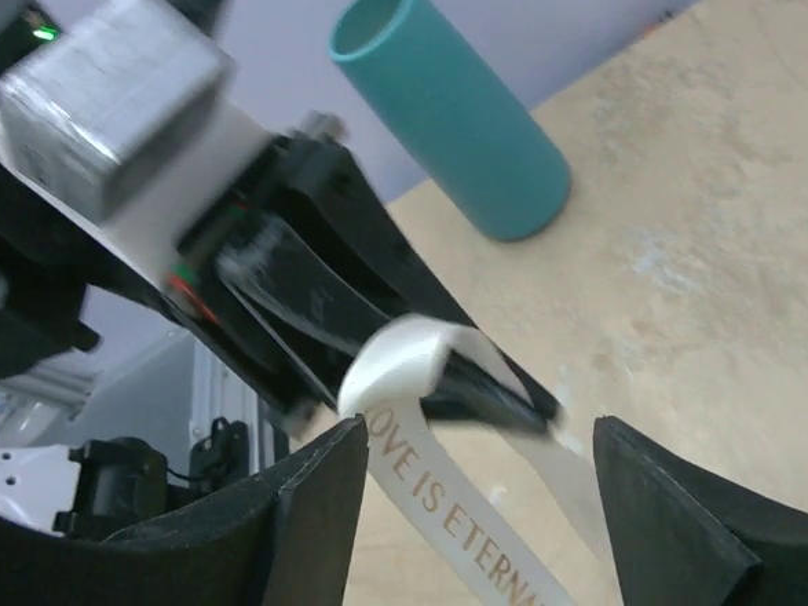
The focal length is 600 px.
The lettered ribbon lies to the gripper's left.
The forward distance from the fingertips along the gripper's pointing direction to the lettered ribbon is 0.7 in.
